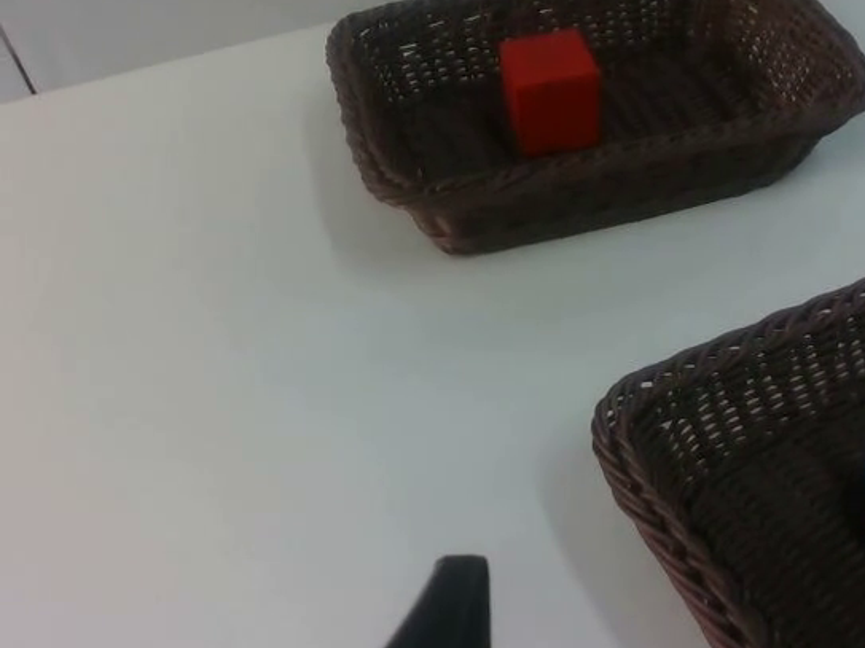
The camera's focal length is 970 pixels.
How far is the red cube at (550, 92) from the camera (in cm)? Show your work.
Physical size: about 5.5 cm
Edge pixels: (505, 100), (599, 84)
Size in pixels = sqrt((599 - 505)^2 + (100 - 84)^2) = 95 px
Distance = focal length * physical size / size in pixels = 970 * 5.5 / 95 = 56.2 cm
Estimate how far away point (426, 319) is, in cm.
53.7
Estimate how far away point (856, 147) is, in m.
0.610
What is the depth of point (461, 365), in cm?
51.3
